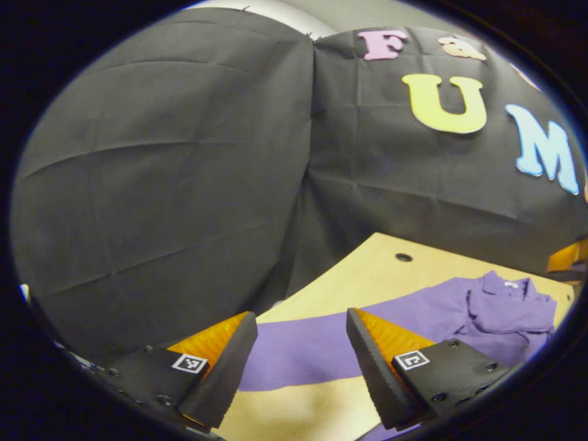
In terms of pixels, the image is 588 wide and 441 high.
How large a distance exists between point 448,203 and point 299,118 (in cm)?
86.9

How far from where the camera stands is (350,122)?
0.809 m

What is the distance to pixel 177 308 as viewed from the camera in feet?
2.129

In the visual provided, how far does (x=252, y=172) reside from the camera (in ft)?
2.705

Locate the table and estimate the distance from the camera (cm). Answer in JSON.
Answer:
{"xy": [374, 264], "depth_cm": 50.3}

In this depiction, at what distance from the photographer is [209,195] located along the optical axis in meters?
0.706

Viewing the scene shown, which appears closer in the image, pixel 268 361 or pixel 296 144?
pixel 268 361

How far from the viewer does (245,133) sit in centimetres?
75.3

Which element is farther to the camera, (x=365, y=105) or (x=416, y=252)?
(x=365, y=105)

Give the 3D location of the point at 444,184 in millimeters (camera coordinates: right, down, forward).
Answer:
(553, -156, 558)

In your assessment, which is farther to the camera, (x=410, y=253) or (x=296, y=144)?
(x=296, y=144)

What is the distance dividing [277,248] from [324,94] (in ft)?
3.354

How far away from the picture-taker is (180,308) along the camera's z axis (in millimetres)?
662

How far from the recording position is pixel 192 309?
704mm

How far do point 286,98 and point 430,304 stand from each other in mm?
1134

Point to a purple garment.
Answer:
[460, 312]

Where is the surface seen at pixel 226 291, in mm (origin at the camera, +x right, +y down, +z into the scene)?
(-322, 375, 830)

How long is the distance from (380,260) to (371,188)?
40.5 cm

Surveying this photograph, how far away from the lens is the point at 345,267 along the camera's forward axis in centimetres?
48.7
